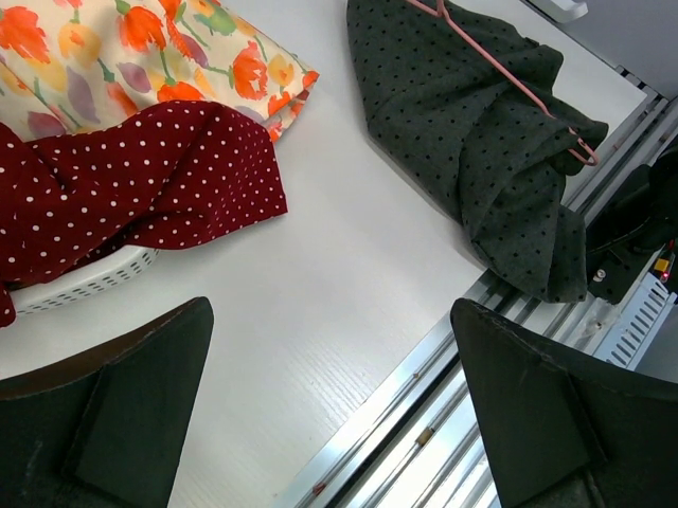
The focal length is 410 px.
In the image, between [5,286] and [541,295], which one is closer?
[5,286]

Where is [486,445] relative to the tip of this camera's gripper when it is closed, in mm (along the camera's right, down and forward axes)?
(44, 35, -30)

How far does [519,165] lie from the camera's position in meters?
0.388

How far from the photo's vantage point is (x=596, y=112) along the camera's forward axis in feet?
1.783

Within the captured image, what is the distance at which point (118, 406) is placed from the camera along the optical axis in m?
0.086

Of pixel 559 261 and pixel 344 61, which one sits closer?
pixel 559 261

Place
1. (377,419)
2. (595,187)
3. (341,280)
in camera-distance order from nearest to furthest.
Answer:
1. (377,419)
2. (341,280)
3. (595,187)

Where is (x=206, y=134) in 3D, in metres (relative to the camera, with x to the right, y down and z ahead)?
(-0.102, -0.093, 0.311)

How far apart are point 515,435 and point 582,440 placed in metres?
0.029

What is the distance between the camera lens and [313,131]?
0.462 meters

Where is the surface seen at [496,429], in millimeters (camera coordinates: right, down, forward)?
(43, 47, 113)

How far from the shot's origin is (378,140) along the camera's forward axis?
0.449 m

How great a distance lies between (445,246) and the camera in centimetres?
43.0

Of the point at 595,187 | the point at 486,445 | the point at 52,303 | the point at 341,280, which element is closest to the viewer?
the point at 486,445

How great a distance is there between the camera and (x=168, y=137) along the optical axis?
0.270m

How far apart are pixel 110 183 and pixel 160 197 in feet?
0.112

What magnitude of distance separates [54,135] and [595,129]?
1.690 feet

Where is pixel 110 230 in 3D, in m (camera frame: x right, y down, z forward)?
(-0.144, -0.017, 0.256)

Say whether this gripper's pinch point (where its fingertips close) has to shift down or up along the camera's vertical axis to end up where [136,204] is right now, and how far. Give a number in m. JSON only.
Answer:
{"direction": "up", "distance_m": 0.053}

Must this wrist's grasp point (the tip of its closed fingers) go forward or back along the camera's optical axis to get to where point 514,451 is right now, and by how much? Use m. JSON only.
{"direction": "back", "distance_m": 0.048}

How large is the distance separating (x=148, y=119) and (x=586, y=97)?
0.553 m

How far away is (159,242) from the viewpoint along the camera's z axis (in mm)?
300

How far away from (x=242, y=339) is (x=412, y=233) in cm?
20.0

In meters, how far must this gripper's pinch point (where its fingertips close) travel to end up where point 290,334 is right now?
0.231

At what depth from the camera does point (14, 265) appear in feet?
0.775

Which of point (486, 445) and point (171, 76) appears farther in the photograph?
point (171, 76)

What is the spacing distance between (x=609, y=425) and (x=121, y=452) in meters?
0.094
